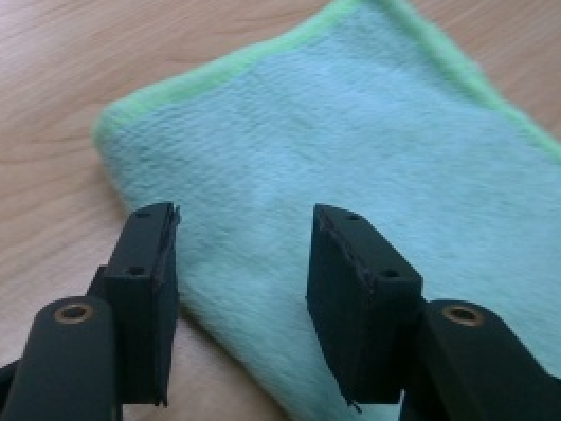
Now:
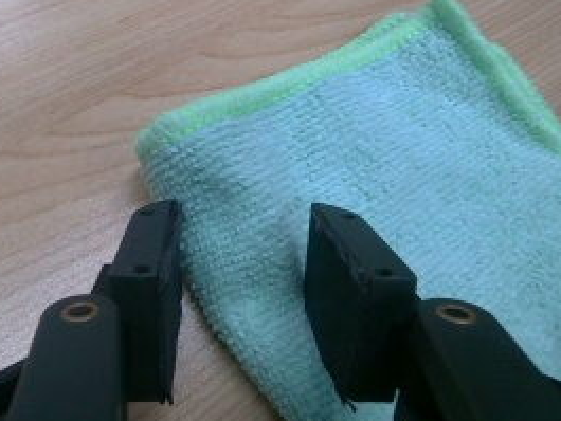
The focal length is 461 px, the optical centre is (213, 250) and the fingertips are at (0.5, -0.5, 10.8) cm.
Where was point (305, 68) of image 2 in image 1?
[244, 52]
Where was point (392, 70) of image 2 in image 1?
[329, 45]
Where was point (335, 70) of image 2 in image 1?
[272, 51]
